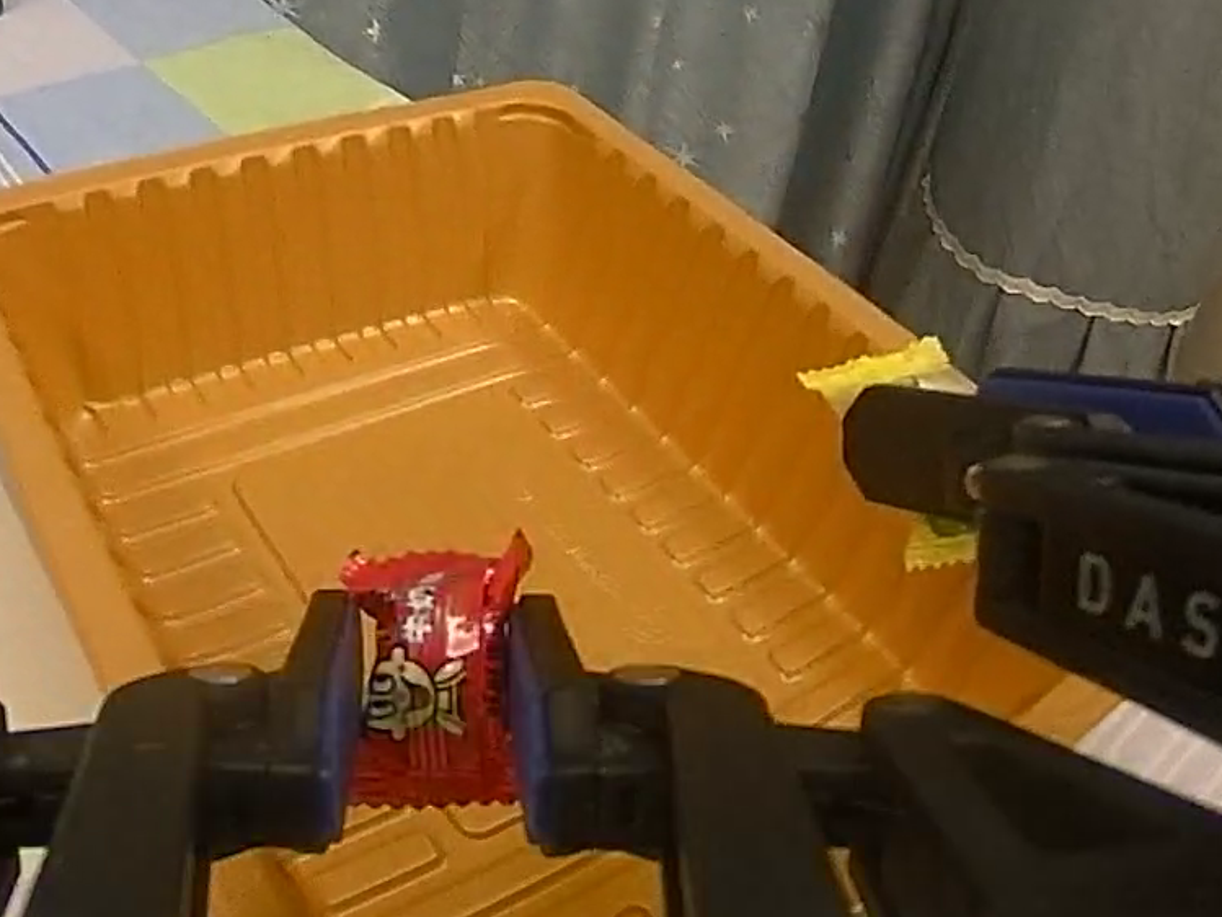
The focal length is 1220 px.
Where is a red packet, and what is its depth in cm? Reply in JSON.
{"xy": [433, 746], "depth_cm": 13.9}
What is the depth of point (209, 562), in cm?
30.8
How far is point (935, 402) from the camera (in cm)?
17.3
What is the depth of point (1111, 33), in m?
1.03
